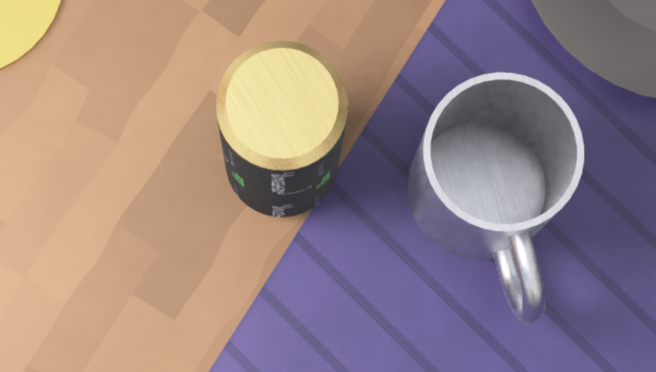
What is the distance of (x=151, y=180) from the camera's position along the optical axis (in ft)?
2.729

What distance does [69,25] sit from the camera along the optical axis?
843mm

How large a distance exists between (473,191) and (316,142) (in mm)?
152

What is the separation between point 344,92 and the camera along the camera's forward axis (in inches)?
27.85

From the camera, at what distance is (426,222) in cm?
80.6

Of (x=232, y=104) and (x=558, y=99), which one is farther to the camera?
(x=558, y=99)

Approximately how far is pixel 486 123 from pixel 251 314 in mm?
143

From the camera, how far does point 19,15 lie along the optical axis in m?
0.839

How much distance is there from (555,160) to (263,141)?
0.529 feet

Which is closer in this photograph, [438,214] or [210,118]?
[438,214]

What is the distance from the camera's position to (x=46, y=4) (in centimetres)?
84.1

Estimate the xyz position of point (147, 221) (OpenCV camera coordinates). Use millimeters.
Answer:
(-85, 17, 829)

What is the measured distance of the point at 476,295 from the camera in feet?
2.715

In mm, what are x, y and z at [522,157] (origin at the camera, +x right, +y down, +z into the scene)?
(92, -13, 835)

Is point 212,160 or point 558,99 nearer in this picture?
point 558,99

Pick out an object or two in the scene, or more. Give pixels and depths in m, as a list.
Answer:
- mug [497,177]: 0.833 m

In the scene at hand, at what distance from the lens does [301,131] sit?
2.300 ft

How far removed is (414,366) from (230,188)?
120mm
